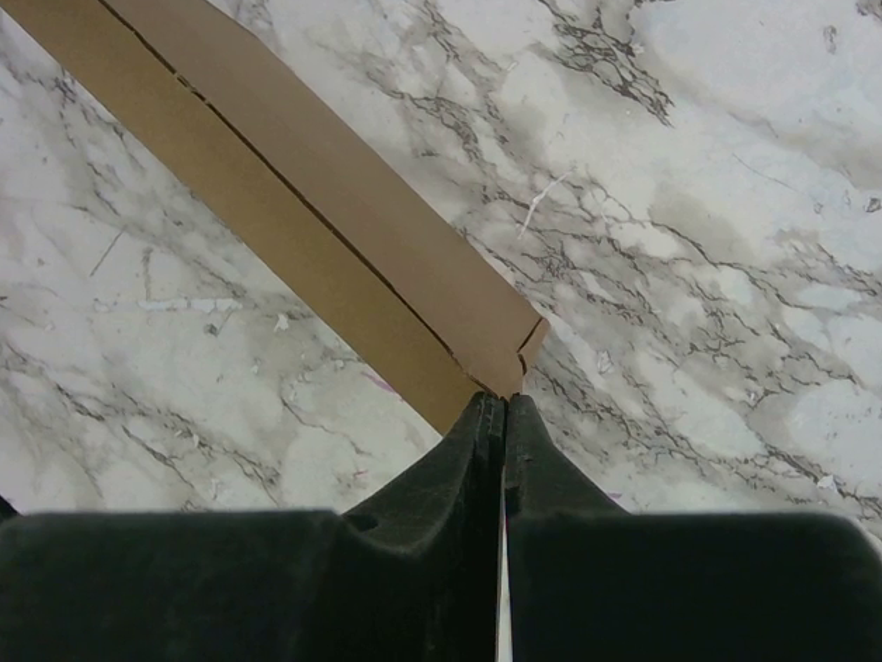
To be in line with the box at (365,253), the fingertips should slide 0.038m left.
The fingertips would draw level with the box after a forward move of 0.039m.
